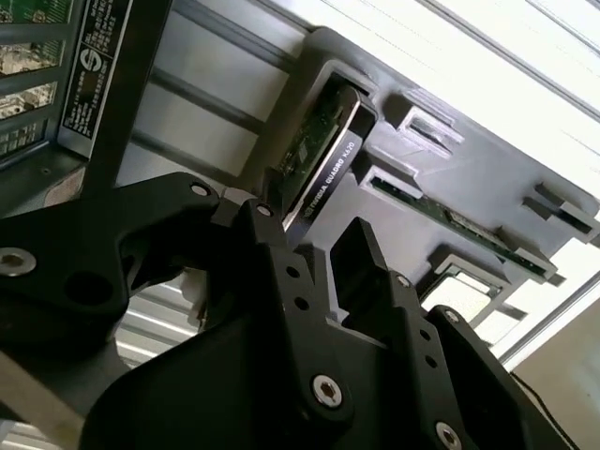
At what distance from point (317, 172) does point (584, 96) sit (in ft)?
0.579

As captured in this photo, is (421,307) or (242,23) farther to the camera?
(242,23)

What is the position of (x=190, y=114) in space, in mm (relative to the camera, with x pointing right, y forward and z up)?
(-63, 214, 64)

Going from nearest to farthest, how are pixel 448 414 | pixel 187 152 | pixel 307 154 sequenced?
pixel 448 414 → pixel 307 154 → pixel 187 152

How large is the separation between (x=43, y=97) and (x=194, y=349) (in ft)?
0.558

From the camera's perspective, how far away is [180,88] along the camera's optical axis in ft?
0.680

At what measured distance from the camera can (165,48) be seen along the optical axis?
0.646 feet

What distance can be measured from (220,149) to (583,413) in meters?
2.322

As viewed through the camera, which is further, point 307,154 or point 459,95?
point 459,95

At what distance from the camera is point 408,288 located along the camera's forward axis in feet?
0.390

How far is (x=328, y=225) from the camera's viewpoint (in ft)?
0.806

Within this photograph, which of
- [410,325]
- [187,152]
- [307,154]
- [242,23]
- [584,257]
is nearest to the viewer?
[410,325]

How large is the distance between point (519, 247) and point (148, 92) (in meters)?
0.238

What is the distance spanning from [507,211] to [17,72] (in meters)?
0.271

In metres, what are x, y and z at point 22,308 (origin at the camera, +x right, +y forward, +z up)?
(-0.043, 0.057, -0.013)

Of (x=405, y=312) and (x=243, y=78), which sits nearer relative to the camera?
(x=405, y=312)

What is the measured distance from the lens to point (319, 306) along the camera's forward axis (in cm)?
8.1

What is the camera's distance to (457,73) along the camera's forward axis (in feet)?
0.670

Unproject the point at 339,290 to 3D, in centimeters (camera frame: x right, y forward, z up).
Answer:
(1.5, 13.7, -2.4)

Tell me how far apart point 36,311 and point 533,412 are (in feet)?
0.338

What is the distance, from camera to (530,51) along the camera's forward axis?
0.200m

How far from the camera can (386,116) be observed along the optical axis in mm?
210

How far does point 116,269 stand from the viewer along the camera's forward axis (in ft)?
0.226
